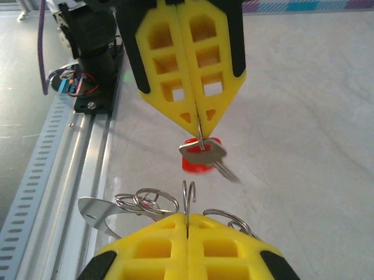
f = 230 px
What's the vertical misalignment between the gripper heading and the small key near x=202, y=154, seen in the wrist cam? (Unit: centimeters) For the arm to point straight at the small key near x=202, y=154, its up/down shift in the gripper's own frame is 0.9 centimeters up.
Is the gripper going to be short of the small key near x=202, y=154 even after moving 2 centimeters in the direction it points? Yes
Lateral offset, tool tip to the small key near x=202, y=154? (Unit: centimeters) The sideways correction needed to align the end effector with the small key near x=202, y=154 is 0.9 centimeters to the right.
